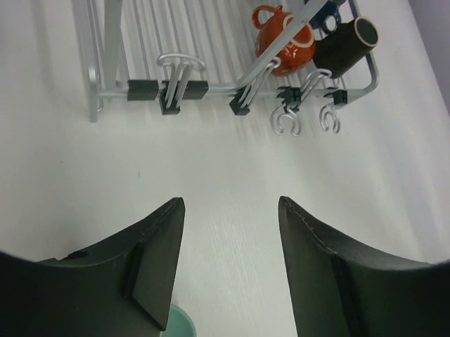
**Horizontal alignment with the dark blue mug requires moving which way, left or right?**
Right.

**Does the TCP fall short of the dark blue mug after 100 cm along its heading?**
No.

**Compared with the jaws, is the dish rack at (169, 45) on the left or the right?**
Left.

**At what distance from the camera does the dish rack appear, in cm?**
Approximately 39.7 cm.

